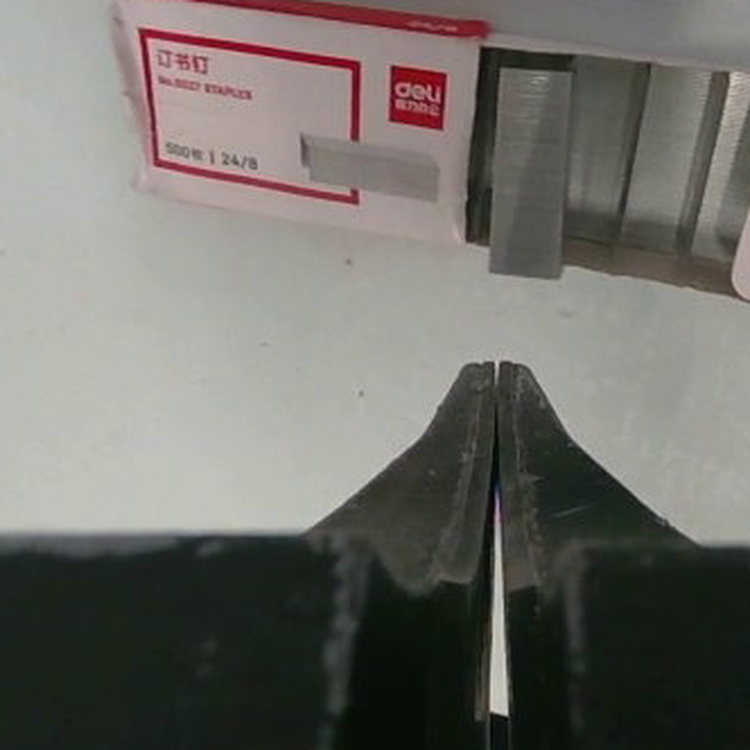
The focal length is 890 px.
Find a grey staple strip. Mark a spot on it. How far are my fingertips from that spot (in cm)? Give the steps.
Where the fingertips would meet: pixel (497, 378), depth ≈ 14.9 cm
Grey staple strip: pixel (532, 102), depth ≈ 14.6 cm
Ahead = object depth − fingertip depth = 14.6 − 14.9 = -0.3 cm
Right of the fingertips ≈ 0.6 cm
Down from the fingertips ≈ -4.6 cm
Distance = √(ahead² + right² + down²) = √((-0.3)² + 0.6² + (-4.6)²) = 4.6 cm
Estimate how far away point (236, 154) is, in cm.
16.1
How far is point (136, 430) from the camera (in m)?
0.22
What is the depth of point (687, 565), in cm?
3.3
